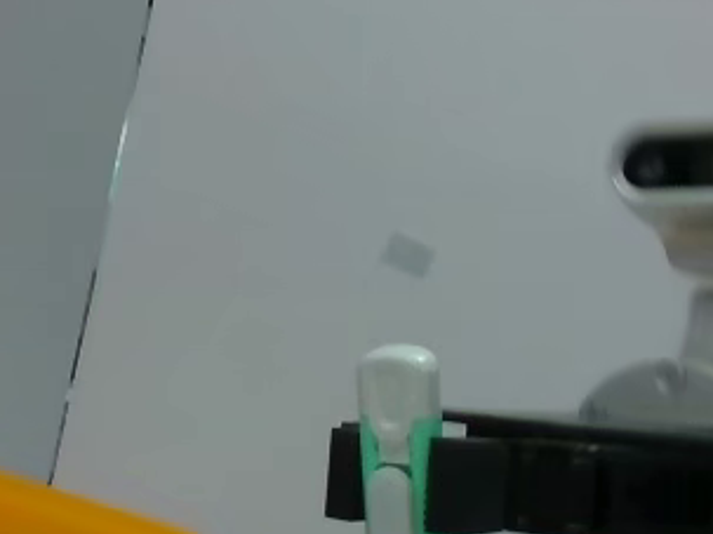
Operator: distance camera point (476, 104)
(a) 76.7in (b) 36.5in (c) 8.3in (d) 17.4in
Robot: b
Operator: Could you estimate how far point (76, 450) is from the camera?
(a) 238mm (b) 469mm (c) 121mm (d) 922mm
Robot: d
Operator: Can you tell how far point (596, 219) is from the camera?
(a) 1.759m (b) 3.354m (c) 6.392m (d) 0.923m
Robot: d
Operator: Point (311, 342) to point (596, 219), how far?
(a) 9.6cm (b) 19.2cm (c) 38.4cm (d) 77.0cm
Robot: b
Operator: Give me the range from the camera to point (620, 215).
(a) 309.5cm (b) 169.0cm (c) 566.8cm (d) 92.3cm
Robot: d
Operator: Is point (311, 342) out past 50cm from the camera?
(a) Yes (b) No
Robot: a
